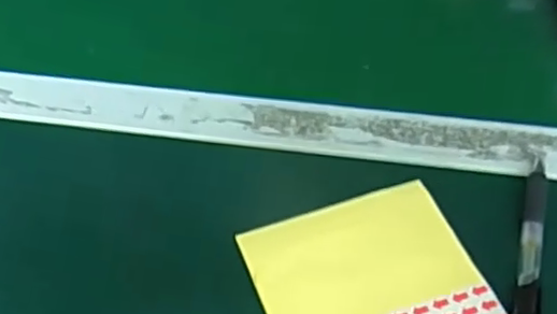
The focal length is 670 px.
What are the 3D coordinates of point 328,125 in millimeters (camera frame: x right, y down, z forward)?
(33, -21, 449)

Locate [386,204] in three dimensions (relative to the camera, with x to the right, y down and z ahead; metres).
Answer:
(0.064, 0.028, 0.408)

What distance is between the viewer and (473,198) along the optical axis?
422 millimetres

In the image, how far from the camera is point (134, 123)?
1.440 ft

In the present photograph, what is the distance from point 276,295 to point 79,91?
20.5cm

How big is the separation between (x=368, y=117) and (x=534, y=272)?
0.140 m

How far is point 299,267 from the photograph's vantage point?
37.8cm

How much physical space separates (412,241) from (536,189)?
0.085 m

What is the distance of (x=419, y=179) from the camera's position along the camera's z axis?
16.83 inches

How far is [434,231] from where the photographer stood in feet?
1.325

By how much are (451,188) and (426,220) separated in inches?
1.25

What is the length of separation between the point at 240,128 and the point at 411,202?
11.8 centimetres

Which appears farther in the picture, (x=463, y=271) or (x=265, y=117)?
(x=265, y=117)

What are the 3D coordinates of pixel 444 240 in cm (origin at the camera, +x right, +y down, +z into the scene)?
(9.6, 4.8, 40.2)

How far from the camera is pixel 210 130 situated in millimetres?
438

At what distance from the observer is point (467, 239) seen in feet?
1.331

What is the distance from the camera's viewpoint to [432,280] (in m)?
0.386

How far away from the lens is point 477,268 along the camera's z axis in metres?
0.394

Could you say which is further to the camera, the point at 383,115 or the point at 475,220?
the point at 383,115

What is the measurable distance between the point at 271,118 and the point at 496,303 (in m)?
0.176

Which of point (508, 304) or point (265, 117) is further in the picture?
point (265, 117)
